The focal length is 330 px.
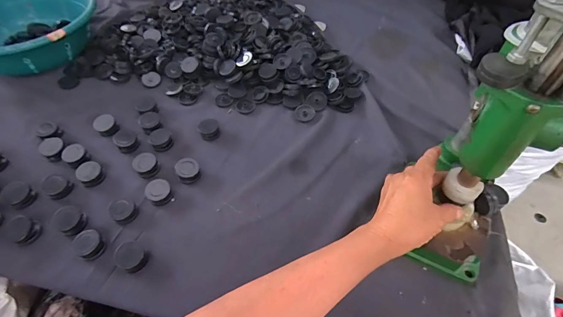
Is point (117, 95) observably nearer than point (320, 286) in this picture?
No

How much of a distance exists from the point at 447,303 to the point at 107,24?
82.3 centimetres

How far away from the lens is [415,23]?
0.749 meters

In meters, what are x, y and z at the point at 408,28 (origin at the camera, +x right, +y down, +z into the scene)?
(0.284, -0.289, 0.738)

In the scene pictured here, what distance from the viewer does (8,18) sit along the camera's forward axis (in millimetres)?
741

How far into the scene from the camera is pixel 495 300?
384mm

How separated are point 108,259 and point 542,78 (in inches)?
18.71

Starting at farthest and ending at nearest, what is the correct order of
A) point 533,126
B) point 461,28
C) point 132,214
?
point 461,28, point 132,214, point 533,126

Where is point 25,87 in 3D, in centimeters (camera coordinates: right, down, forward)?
(-46.9, -13.0, 60.6)

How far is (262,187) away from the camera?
47.3cm

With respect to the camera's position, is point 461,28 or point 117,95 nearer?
point 117,95

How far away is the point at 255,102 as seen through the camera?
1.927 ft

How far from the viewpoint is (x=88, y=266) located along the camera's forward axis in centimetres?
40.0

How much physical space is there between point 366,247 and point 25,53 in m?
0.626

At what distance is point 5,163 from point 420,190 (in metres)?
0.575

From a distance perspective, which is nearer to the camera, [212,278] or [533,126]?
[533,126]

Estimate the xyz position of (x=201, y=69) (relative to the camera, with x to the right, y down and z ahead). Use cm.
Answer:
(-15.2, -16.9, 62.7)

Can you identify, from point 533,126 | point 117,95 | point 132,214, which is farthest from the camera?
point 117,95

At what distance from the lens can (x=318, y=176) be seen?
48.5cm

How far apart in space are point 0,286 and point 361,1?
877 mm

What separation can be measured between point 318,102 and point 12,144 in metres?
0.487

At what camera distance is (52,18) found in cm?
77.2

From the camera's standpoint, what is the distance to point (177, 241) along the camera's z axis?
42.5 cm
